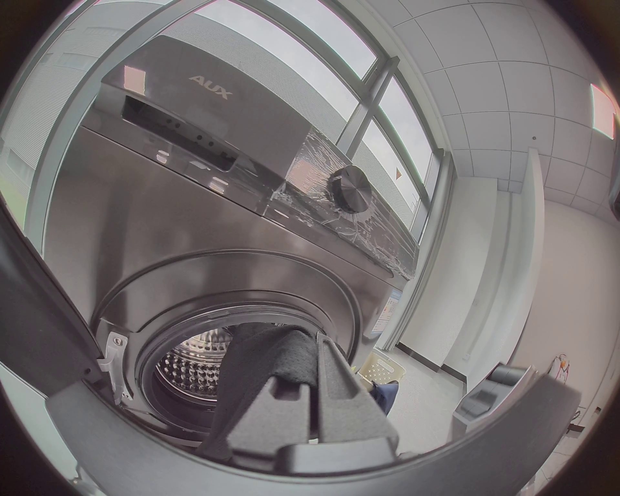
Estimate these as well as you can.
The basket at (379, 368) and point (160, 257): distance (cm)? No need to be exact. 111 centimeters
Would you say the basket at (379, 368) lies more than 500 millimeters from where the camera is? yes
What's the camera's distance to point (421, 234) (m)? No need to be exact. 1.80 meters
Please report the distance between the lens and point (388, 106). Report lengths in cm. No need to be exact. 118 centimeters
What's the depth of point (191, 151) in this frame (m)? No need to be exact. 0.11 meters
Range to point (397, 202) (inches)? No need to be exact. 61 inches
